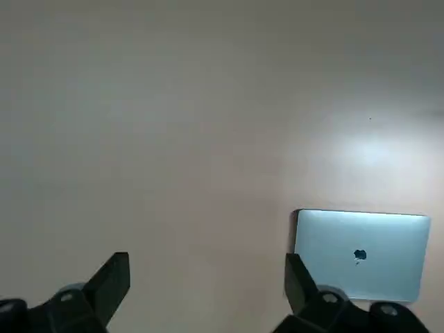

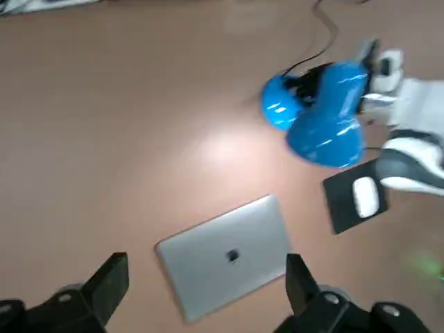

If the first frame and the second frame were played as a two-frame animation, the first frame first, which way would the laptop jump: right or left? left
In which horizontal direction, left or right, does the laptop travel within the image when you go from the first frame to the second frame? left
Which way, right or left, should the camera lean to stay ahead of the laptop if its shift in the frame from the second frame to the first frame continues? right
